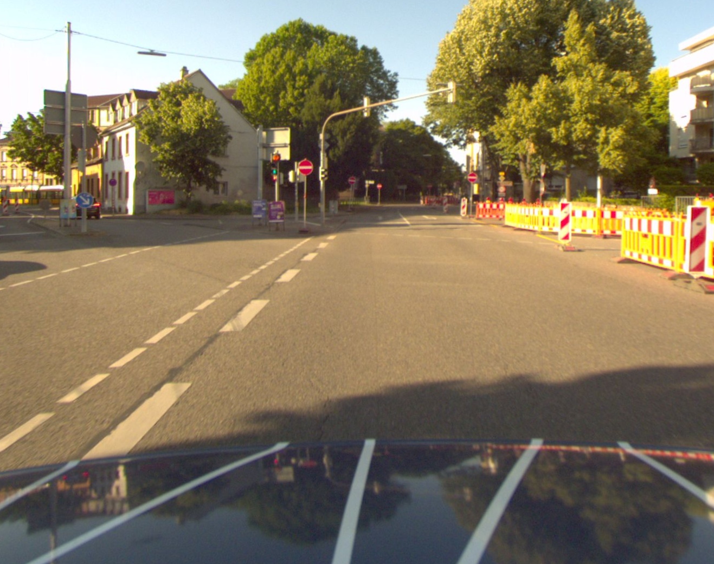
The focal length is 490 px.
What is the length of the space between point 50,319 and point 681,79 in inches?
2168

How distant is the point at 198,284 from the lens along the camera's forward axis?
914 centimetres

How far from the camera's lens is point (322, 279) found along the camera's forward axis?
9.54 metres

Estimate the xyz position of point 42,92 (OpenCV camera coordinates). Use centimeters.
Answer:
(-1383, -832, 2093)

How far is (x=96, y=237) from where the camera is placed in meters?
18.5

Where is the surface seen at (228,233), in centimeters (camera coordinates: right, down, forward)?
(-558, -220, 2167)

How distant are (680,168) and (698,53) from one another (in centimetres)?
1034

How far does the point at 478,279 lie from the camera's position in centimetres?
918

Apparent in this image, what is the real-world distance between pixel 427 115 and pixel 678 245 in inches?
1619

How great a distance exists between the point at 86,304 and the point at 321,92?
131 ft

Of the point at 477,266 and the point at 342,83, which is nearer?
the point at 477,266

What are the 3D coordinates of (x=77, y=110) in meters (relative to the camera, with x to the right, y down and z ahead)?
(-12.87, -7.90, 22.05)

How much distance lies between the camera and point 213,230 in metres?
23.4

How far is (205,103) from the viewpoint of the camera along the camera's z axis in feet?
111

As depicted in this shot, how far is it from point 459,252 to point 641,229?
4756mm

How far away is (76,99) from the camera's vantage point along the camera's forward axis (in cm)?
2197

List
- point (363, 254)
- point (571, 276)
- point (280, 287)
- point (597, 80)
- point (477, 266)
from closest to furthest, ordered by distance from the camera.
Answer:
point (280, 287) → point (571, 276) → point (477, 266) → point (363, 254) → point (597, 80)

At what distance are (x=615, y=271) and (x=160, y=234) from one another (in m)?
17.3

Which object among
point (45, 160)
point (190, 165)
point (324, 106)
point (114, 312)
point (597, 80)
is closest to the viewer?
point (114, 312)

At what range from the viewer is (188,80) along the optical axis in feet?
124

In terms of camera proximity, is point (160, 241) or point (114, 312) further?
point (160, 241)

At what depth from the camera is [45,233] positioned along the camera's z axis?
2136 centimetres

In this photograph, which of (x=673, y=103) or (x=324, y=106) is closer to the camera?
(x=324, y=106)
